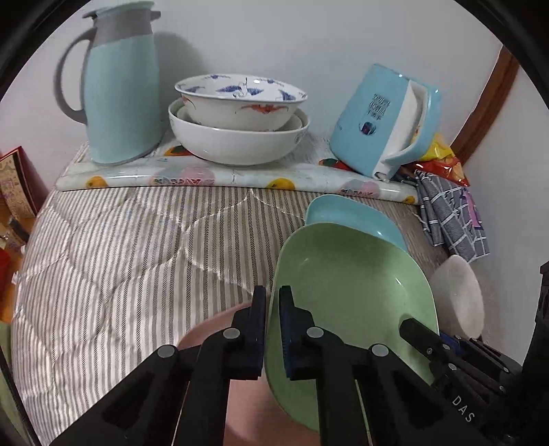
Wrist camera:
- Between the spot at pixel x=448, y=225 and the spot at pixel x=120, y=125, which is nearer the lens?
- The spot at pixel x=120, y=125
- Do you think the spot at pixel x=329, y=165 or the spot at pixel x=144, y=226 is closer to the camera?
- The spot at pixel x=144, y=226
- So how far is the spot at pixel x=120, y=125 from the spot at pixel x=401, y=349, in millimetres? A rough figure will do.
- About 395 mm
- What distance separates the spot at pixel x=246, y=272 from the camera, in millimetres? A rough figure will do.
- About 202 mm
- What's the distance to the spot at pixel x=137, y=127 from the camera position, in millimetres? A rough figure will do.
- About 215 mm
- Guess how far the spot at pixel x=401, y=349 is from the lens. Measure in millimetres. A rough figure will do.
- About 134 mm
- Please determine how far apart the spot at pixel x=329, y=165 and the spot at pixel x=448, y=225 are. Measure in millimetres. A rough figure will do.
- About 239 mm
